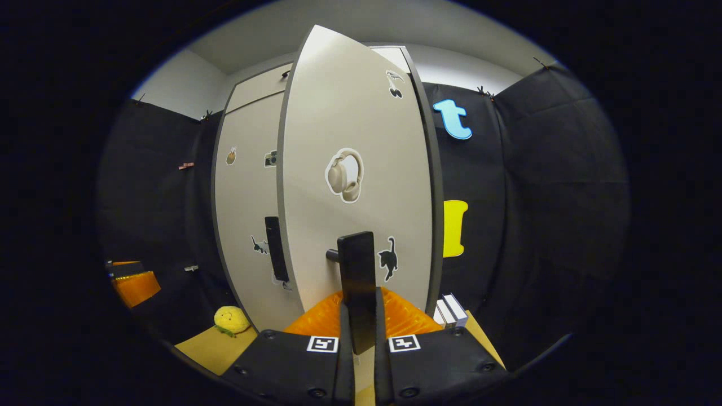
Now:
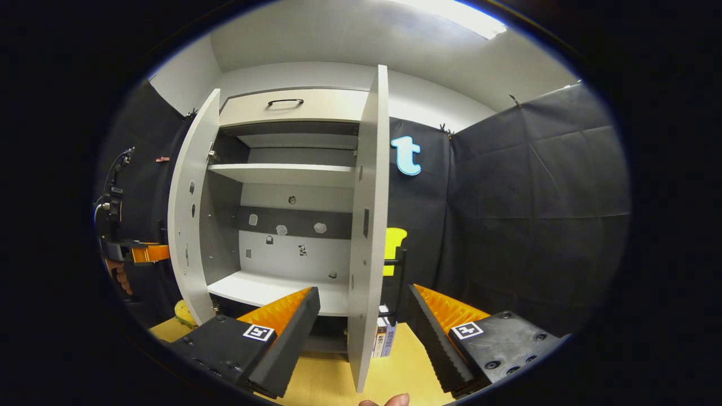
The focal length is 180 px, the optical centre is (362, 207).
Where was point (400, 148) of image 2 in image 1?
[444, 111]
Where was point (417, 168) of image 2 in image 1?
[468, 131]
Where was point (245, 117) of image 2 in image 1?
[260, 94]
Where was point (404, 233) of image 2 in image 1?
[464, 206]
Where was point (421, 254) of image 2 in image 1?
[485, 229]
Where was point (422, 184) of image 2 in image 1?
[476, 148]
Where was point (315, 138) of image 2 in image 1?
hidden
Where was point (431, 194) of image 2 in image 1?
[487, 160]
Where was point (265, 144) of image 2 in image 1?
hidden
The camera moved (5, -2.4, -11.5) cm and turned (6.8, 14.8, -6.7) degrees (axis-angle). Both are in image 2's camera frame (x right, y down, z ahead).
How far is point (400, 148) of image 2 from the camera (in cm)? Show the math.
Same point in image 1: (444, 111)
Lens distortion: too large to triangulate
Estimated depth ≈ 104.0 cm
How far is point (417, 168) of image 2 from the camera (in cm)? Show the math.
Same point in image 1: (468, 131)
Lens distortion: too large to triangulate
Estimated depth ≈ 105.9 cm
